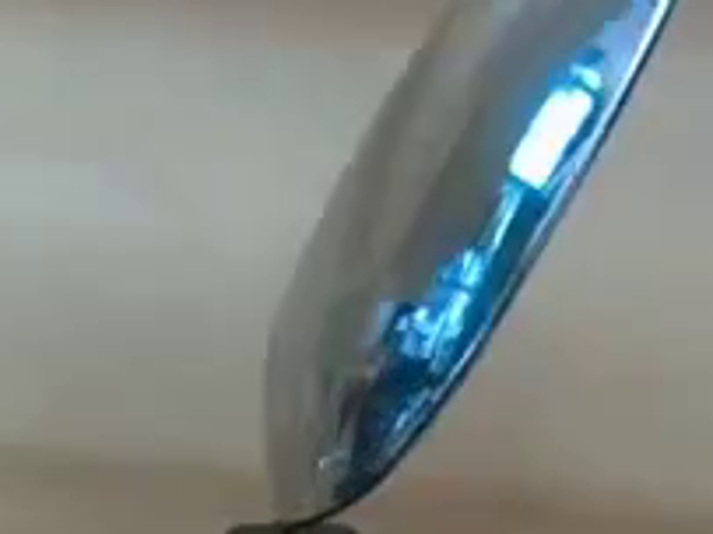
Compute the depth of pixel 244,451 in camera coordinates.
It's roughly 0.143 m from the lens.
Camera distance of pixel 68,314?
It's 0.144 m away.
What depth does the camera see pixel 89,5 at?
Close to 0.144 m.
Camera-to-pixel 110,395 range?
About 0.144 m.
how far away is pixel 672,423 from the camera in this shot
Close to 0.141 m.
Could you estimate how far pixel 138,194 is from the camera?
Estimated at 0.144 m.
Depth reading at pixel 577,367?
The depth is 0.141 m.
